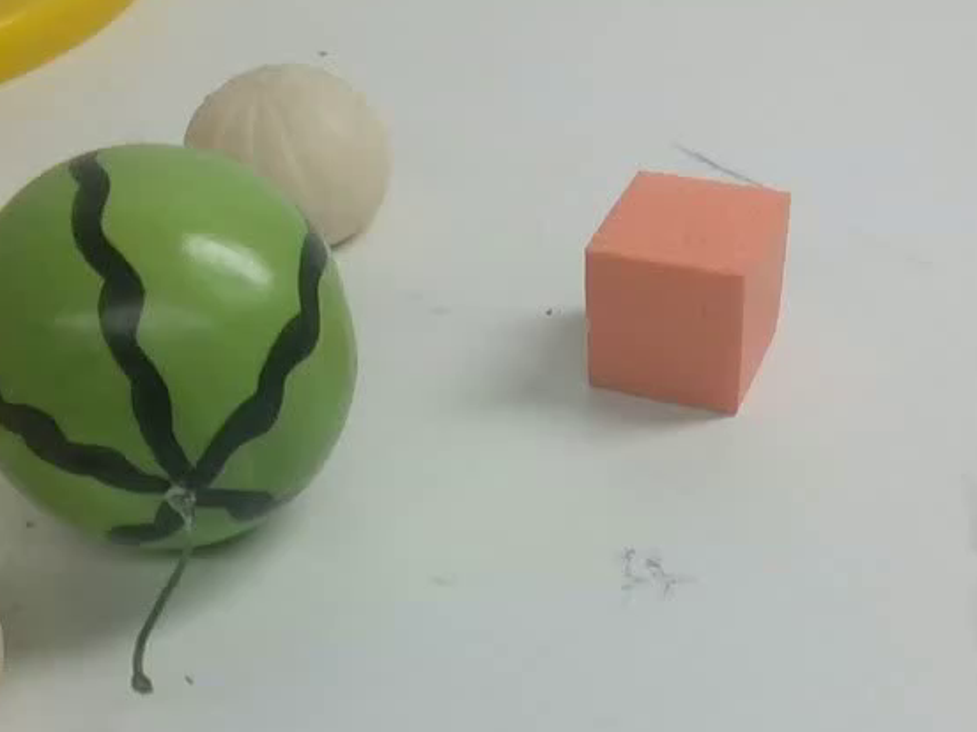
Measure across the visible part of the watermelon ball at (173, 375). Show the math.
True size ≈ 7.2 cm
Edge pixels: (46, 174), (263, 518)
Size in the image = √((263 − 46)² + (518 − 174)²) = 407 px
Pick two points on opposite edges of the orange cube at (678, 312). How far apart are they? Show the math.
True size ≈ 4.7 cm
Edge pixels: (666, 399), (697, 179)
Size in the image = √((697 − 666)² + (399 − 179)²) = 222 px
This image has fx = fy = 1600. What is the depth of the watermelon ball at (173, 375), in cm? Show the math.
Depth = focal length × true size / size in the image = 1600 × 7.2 / 407 = 28.3 cm
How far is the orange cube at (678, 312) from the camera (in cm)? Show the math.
Depth = focal length × true size / size in the image = 1600 × 4.7 / 222 = 33.9 cm
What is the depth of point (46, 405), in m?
0.276
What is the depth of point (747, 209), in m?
0.333
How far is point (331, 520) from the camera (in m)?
0.324
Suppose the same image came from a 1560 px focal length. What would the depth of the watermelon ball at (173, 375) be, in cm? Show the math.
Depth = focal length × true size / size in the image = 1560 × 7.2 / 407 = 27.6 cm
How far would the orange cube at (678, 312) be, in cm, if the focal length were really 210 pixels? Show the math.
Depth = focal length × true size / size in the image = 210 × 4.7 / 222 = 4.4 cm
